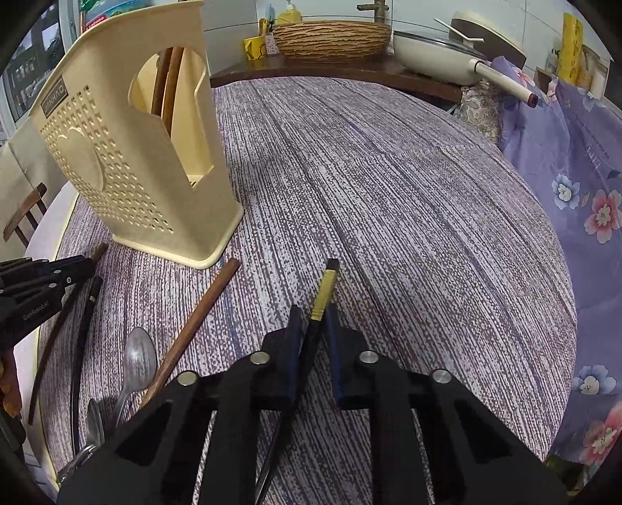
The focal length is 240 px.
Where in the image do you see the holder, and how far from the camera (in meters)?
(136, 175), 0.085 meters

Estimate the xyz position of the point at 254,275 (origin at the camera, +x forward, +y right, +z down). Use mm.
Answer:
(145, -35, 15)

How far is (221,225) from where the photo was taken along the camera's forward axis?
6.04 inches

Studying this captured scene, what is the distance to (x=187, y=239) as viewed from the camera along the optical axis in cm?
12.9

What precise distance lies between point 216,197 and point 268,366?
4.27 inches

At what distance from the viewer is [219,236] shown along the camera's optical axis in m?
0.15

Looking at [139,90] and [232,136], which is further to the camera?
[232,136]

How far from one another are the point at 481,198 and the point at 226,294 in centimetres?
23.0

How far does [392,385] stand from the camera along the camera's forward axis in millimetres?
62

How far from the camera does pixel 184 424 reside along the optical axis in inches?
1.75

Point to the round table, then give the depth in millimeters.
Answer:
(388, 175), 198 millimeters

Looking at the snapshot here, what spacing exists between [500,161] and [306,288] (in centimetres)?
29.5

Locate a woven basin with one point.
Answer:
(331, 37)

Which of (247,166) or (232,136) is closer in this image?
(247,166)

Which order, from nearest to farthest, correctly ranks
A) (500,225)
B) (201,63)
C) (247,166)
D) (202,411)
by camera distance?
(202,411) → (201,63) → (500,225) → (247,166)

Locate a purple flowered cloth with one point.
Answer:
(575, 175)

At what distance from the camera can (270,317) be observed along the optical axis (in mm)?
129

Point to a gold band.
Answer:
[324,291]

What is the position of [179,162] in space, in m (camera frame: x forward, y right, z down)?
(0.098, -0.065, -0.043)

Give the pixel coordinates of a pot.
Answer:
[439,51]

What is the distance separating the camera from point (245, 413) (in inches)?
2.03

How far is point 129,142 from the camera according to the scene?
2.71 inches

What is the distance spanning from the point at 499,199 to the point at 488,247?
7.6 centimetres
